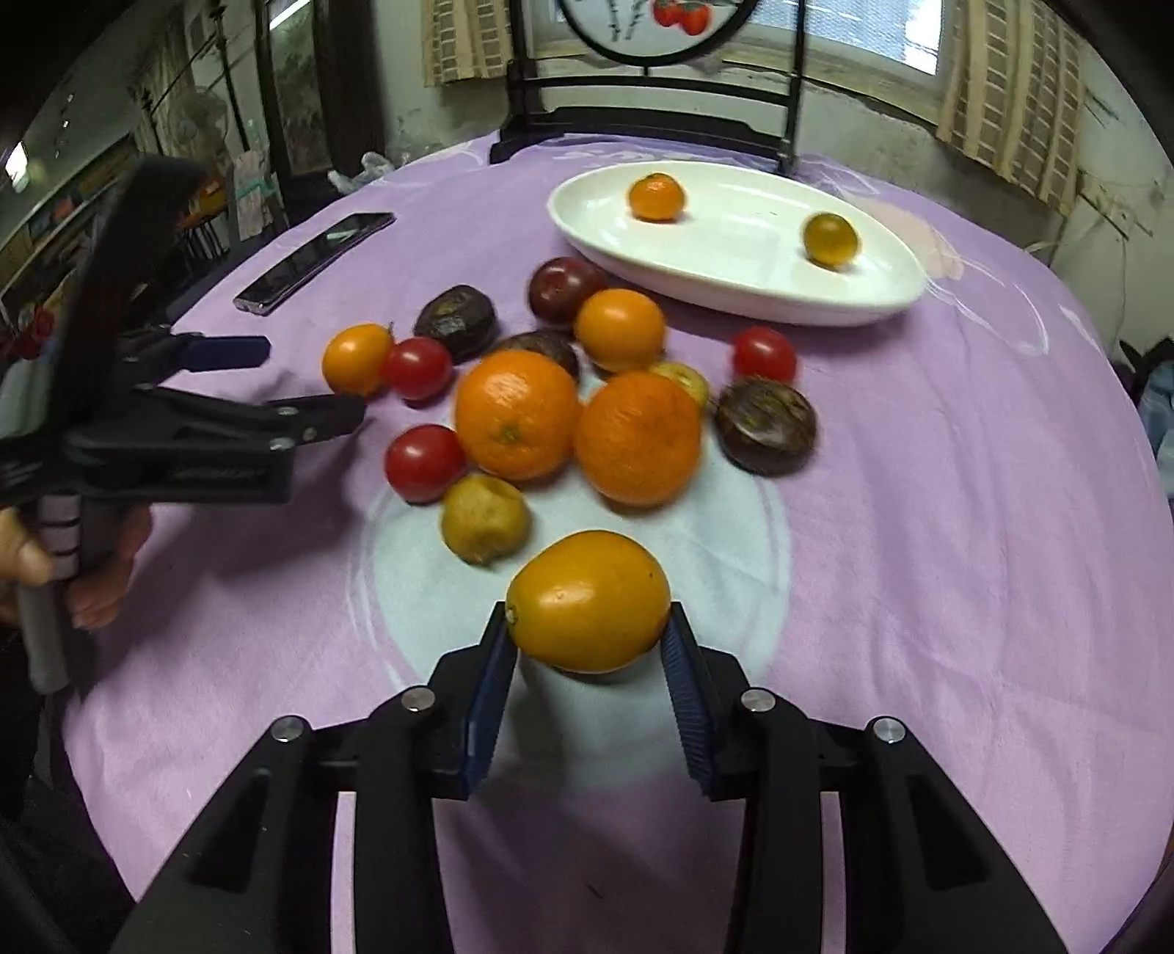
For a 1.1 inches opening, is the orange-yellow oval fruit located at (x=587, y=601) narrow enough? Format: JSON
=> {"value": false}
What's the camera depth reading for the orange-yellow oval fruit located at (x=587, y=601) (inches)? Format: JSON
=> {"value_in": 4}
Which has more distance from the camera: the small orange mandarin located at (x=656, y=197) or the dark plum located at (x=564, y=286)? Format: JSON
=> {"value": "small orange mandarin"}
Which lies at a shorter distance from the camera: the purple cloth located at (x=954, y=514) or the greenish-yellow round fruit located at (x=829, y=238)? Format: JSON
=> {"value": "purple cloth"}
